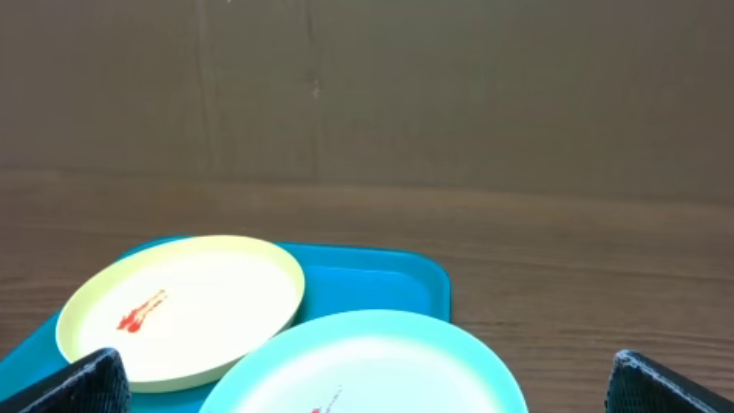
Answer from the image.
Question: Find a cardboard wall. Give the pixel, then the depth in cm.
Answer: 495,56, 55.6 centimeters

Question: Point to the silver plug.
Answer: Not found

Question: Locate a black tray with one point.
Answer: Black tray not visible

